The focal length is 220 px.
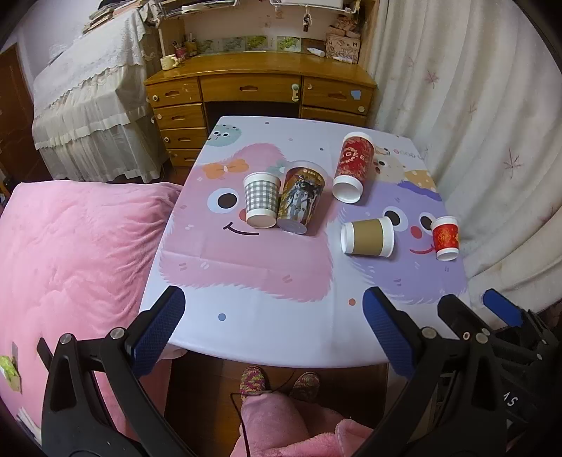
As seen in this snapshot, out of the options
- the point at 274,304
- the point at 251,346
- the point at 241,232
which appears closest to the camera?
the point at 251,346

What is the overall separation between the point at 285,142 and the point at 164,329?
560 millimetres

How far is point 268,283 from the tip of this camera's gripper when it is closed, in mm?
233

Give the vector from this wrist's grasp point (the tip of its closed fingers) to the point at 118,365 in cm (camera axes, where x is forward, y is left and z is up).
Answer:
(-8.2, 5.6, -1.7)

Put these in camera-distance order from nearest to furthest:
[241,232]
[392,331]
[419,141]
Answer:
1. [392,331]
2. [241,232]
3. [419,141]

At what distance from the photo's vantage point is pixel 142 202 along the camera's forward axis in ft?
1.94

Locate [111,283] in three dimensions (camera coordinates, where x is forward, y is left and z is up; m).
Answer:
(0.460, 0.462, -0.176)

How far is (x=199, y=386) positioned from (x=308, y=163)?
3.345 ft

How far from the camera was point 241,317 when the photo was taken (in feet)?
1.04

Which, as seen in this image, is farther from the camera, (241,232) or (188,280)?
(241,232)

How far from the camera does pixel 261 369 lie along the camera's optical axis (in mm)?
778

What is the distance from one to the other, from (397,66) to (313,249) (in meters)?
0.81

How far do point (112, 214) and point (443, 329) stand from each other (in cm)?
94.4

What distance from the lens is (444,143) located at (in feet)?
1.47

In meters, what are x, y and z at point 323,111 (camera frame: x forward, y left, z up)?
(0.947, -0.237, 0.540)

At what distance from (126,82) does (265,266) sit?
4.189 feet

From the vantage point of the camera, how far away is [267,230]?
41.1cm

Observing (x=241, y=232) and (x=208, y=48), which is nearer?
(x=241, y=232)

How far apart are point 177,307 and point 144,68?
140.3 cm

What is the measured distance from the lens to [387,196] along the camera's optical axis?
1.535ft

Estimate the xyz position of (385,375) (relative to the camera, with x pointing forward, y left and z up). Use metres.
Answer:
(0.751, -0.536, -0.756)

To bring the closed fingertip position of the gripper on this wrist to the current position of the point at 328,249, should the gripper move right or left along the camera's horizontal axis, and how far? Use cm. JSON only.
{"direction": "right", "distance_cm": 9.8}

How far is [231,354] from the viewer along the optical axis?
28.4 centimetres

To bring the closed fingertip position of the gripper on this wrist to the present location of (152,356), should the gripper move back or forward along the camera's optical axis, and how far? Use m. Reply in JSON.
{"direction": "back", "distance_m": 0.059}

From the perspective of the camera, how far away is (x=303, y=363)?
0.28m

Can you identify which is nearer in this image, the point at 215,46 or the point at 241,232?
the point at 241,232

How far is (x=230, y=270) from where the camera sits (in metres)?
0.36
